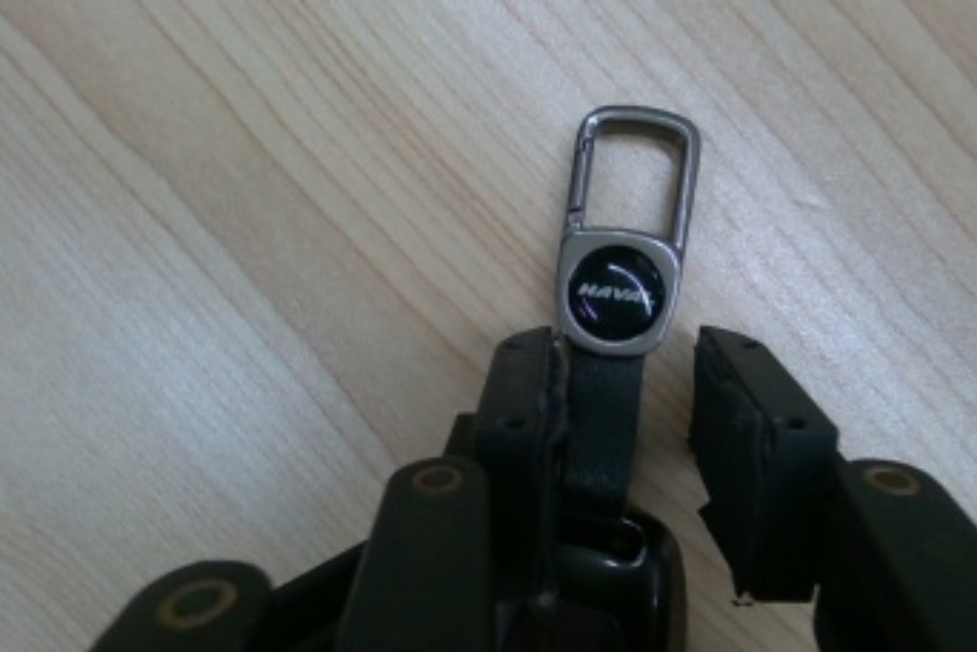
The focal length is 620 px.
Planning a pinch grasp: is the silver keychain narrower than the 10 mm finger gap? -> No.
